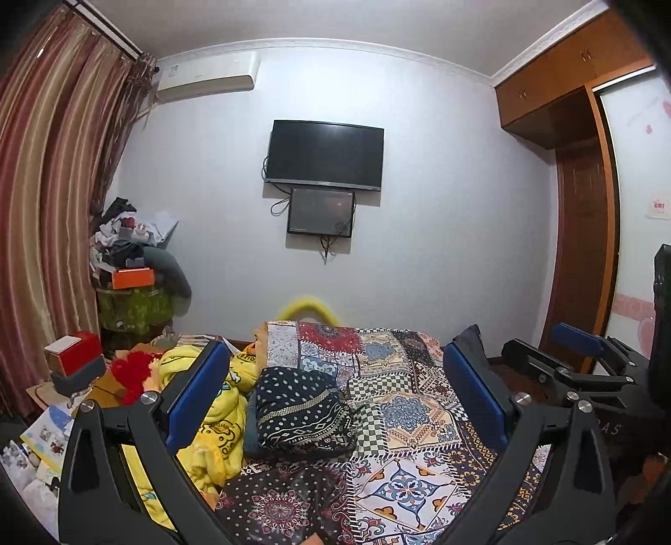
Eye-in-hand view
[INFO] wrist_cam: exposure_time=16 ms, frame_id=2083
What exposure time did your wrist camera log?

16 ms

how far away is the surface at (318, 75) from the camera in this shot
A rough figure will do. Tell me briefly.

Roughly 5 feet.

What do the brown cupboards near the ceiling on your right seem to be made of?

They seem to be made of wood.

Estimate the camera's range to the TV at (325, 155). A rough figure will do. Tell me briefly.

About 5 feet.

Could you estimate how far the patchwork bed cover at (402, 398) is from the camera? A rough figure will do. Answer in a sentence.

It's roughly 2 feet from the lens.

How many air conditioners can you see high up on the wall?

There is one air conditioner.

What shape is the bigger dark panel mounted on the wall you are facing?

It is a wide rectangle.

